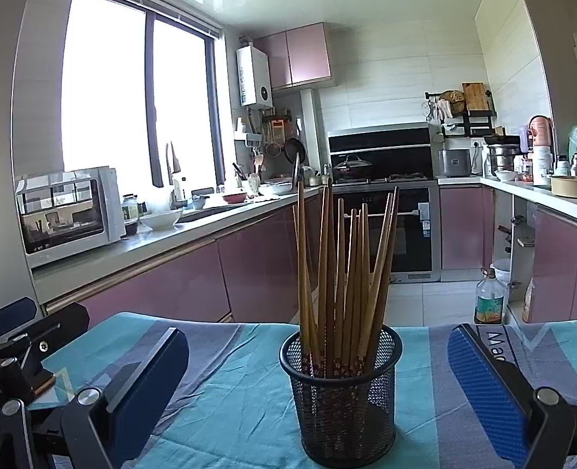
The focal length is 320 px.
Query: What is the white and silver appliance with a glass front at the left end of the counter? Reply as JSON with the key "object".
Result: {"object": "microwave or toaster oven"}
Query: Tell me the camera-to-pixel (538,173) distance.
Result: Around 1.28 m.
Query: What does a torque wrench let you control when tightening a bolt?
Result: The amount of turning force
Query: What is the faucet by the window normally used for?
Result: It is used to supply running water for washing and rinsing.
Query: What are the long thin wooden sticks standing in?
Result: A black mesh holder
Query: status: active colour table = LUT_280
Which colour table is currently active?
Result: The active colour table is LUT_280.
